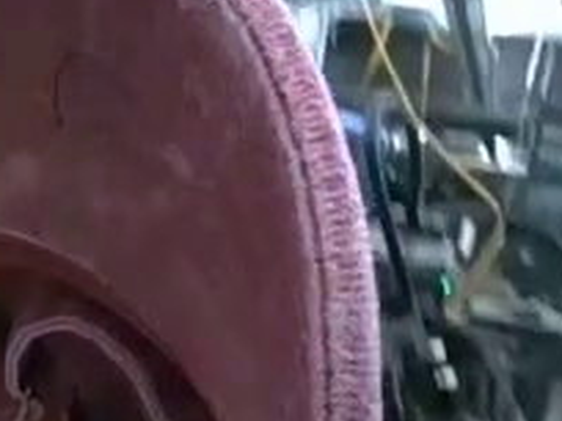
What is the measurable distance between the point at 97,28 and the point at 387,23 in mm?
5617

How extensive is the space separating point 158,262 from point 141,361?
2.1 centimetres

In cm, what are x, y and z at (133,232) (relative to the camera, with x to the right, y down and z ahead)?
(-2.5, 0.4, 14.9)

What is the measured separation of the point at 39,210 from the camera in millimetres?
156

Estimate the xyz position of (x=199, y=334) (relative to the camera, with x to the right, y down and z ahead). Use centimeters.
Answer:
(-1.4, 2.1, 14.6)

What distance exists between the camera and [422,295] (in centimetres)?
46.6

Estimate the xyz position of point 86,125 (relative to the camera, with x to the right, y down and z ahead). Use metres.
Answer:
(-0.031, -0.013, 0.143)

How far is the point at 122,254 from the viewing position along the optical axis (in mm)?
152

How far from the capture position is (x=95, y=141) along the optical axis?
0.144m

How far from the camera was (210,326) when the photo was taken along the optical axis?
5.62 inches

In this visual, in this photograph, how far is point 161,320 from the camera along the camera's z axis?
0.498 feet

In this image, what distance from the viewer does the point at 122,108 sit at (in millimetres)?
137

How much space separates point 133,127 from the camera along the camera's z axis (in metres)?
0.138

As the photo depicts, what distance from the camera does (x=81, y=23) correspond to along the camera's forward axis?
5.13 inches
